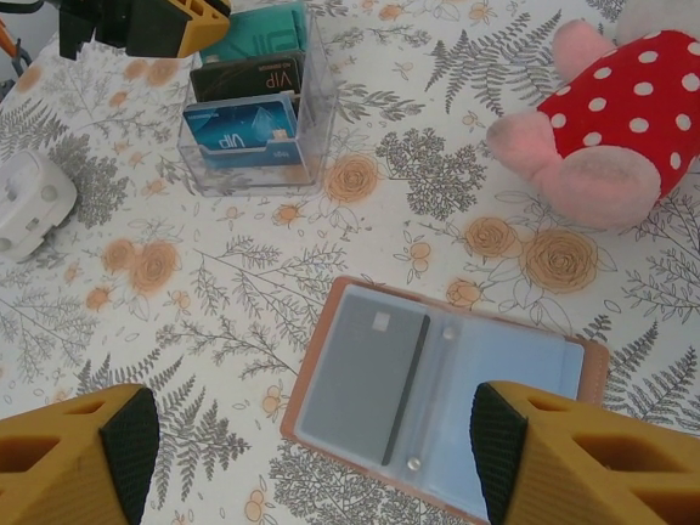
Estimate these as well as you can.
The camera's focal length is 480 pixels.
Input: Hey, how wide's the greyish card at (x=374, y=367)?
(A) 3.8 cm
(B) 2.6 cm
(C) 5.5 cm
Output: (C)
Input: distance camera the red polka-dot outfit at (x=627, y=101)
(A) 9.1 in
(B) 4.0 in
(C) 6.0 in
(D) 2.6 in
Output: (A)
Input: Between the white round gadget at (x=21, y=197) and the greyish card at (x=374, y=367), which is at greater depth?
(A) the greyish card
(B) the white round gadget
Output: (B)
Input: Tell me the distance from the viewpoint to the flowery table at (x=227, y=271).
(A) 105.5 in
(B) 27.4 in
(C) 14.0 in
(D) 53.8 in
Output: (C)
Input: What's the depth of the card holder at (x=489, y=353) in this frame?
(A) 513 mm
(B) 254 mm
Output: (B)
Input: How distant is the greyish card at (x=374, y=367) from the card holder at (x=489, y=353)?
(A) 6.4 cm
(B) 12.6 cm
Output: (A)
